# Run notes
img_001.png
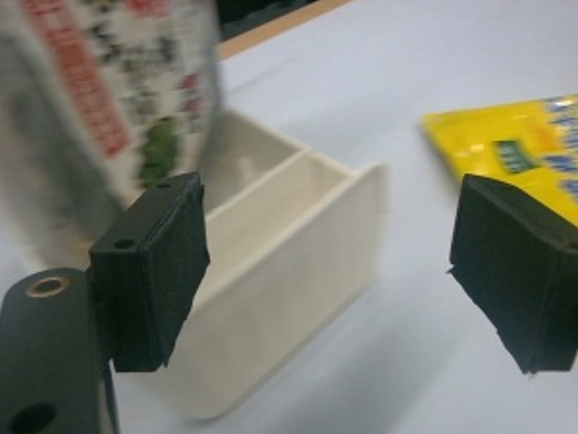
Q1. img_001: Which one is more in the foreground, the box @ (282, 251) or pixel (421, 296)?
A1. box @ (282, 251)

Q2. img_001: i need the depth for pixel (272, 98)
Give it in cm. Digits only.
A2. 40.7

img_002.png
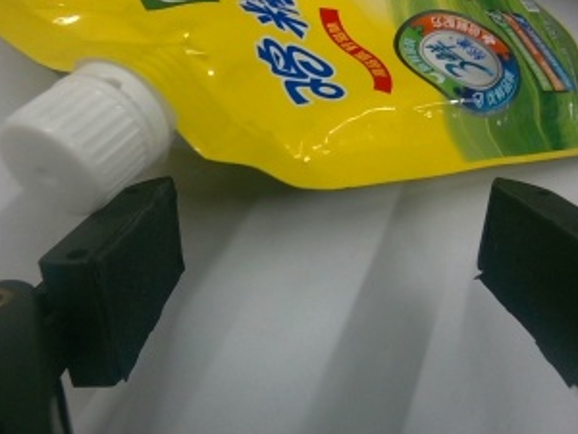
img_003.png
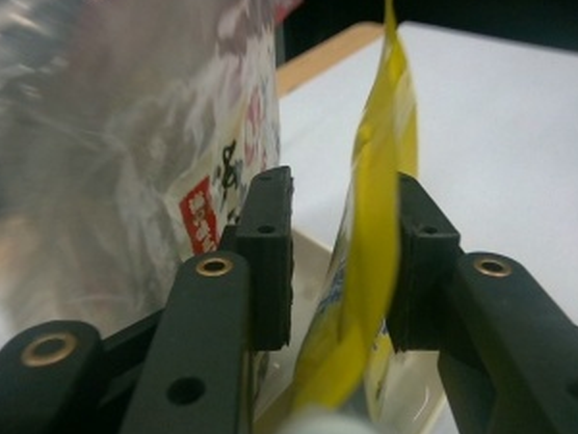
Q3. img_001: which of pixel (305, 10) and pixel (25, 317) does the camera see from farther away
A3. pixel (305, 10)

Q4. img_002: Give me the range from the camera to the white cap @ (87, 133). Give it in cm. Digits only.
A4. 8.2

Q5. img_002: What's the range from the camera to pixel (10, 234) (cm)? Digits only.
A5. 9.8

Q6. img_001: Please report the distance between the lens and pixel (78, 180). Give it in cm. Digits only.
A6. 15.6

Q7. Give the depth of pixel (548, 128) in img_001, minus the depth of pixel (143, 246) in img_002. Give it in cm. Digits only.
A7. 21.2

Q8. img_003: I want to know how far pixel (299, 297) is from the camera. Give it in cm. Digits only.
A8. 29.3

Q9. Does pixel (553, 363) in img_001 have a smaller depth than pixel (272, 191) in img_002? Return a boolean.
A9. True

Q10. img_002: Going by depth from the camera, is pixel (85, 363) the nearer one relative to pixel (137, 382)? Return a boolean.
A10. True

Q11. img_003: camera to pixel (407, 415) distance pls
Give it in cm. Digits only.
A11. 22.9

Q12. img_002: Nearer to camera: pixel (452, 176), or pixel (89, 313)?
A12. pixel (89, 313)

